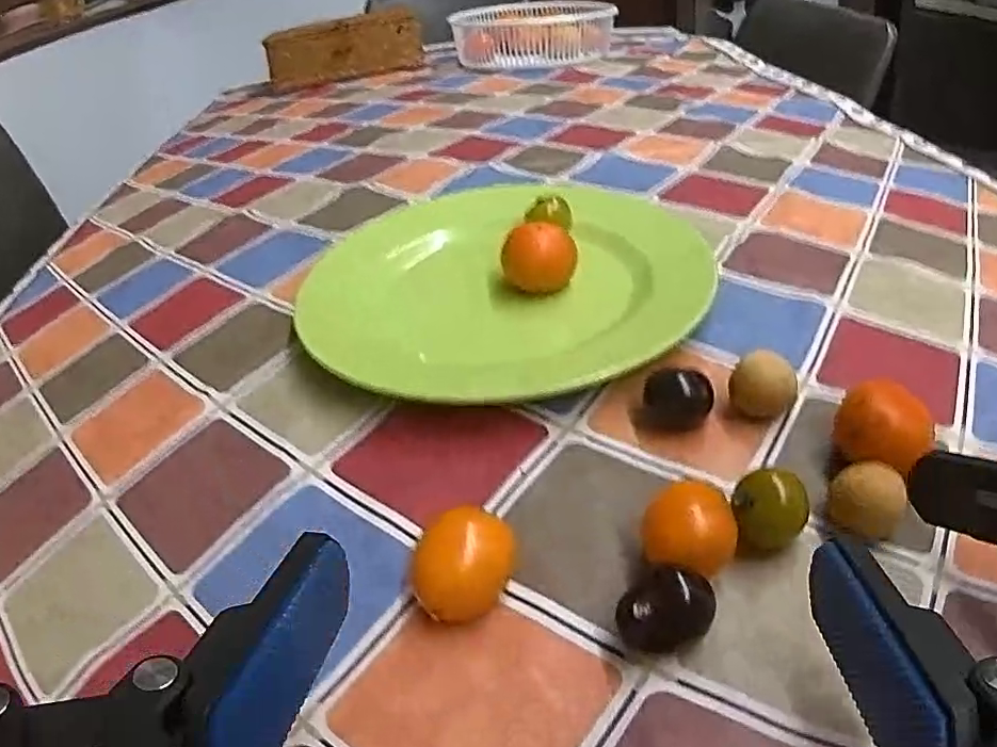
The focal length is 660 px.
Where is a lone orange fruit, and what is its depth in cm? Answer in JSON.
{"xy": [464, 563], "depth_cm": 18.6}
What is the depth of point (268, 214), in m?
0.48
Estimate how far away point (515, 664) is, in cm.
18.1
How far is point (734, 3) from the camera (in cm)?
200.4
